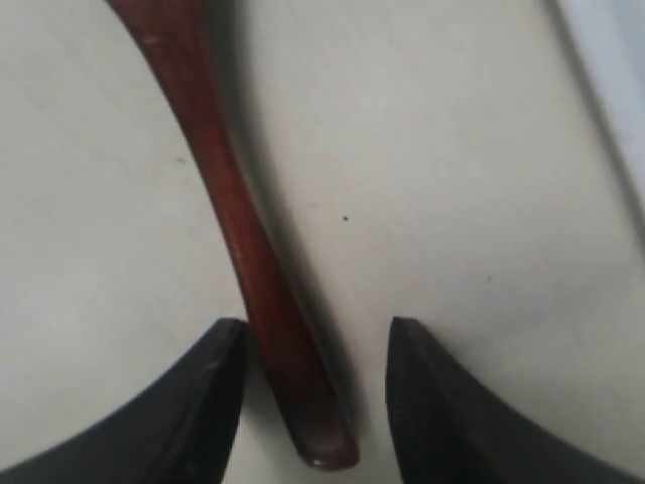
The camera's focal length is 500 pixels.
Query: How far does the camera sit from the point at column 47, row 316?
a) 0.054 m
b) 0.116 m
Result: b
Query: Distance of the point at column 334, row 251 from camera < 0.26 m?
a) Yes
b) No
Result: a
Query: Could you check which is nearer to the camera, the point at column 490, row 394 or the point at column 532, row 189?
a) the point at column 490, row 394
b) the point at column 532, row 189
Result: a
Query: Next, the distance between the point at column 532, row 189 and the point at column 490, row 394.
a) 0.025 m
b) 0.046 m
Result: b
Query: Depth estimate for the point at column 420, row 94, please.
a) 0.060 m
b) 0.100 m
c) 0.278 m
d) 0.167 m
Result: b
Query: How far off is the point at column 234, row 218 from whoever took this picture?
a) 0.216 m
b) 0.101 m
Result: b
Query: Looking at this photo, what's the depth of the point at column 227, row 20?
a) 0.157 m
b) 0.034 m
c) 0.095 m
d) 0.057 m
Result: c
Query: Using depth, how far is the point at column 420, row 94 from the point at column 47, row 316?
a) 0.051 m
b) 0.097 m
c) 0.185 m
Result: b
